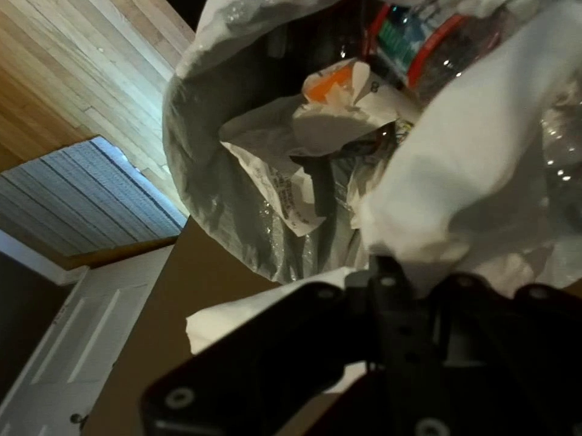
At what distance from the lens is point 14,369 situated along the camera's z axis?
2.62 metres

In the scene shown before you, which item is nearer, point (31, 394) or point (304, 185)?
point (304, 185)

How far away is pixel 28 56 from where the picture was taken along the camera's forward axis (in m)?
1.67

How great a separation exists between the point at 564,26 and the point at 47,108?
6.857 ft

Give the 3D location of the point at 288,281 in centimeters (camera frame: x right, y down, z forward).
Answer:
(-0.1, 5.2, 36.6)

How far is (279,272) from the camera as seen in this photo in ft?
1.19

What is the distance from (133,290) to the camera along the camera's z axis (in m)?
2.38

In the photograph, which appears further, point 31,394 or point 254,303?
point 31,394

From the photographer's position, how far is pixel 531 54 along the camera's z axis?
0.409 feet

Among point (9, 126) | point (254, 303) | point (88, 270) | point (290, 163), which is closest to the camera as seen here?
point (254, 303)

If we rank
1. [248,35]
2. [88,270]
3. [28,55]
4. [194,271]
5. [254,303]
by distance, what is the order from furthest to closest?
[88,270] > [28,55] > [194,271] > [248,35] > [254,303]

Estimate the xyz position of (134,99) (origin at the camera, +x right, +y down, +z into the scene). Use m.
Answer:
(-0.590, -0.451, 1.724)

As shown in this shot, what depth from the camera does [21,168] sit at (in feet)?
7.46

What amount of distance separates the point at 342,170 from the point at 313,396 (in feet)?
0.99

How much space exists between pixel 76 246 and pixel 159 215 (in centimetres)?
88.9

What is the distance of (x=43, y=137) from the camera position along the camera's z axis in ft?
6.68

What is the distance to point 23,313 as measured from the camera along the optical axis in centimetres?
277.8

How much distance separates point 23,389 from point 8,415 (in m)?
0.13

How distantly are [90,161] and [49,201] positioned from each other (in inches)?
22.89

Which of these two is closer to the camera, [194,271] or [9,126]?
[194,271]

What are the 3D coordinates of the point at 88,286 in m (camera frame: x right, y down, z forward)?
(-1.238, 0.423, 2.804)

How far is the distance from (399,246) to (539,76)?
2.55 inches

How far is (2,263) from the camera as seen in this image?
2795 mm
